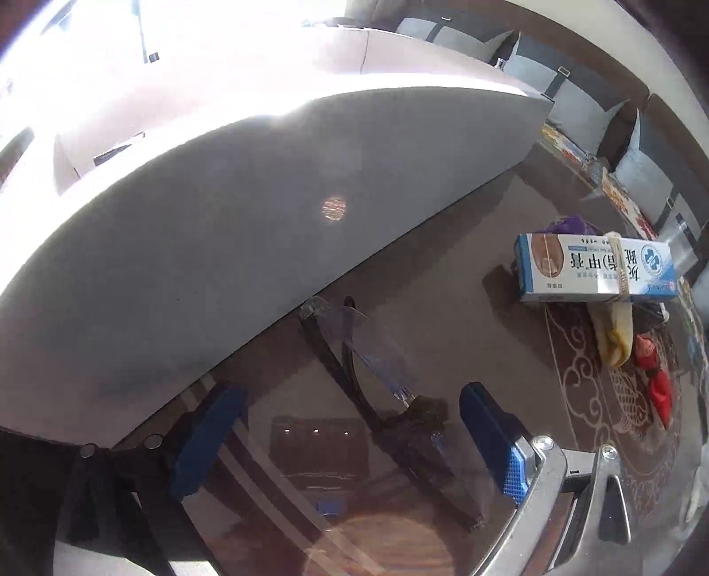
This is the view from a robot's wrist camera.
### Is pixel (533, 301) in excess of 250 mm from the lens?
No.

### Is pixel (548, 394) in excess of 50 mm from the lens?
Yes.

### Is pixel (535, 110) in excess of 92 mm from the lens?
Yes.

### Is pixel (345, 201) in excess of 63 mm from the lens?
Yes.

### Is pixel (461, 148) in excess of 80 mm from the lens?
Yes.

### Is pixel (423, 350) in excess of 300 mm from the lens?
No.

